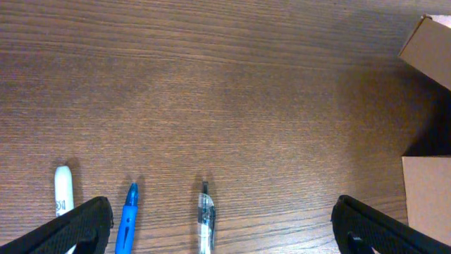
Prompt: Someone wants to drag the blue pen at column 125, row 233 to the box at column 425, row 52. Do they drag it right or left in the picture?
Response: right

Prompt: From the blue pen at column 125, row 233, is the box at column 425, row 52 down or up in the frame?
Response: up

Prompt: Would moving the gripper ahead by 10 inches leave its fingertips short of the box at column 425, row 52? Write 1 for yes and 0 for no.
Response: 0

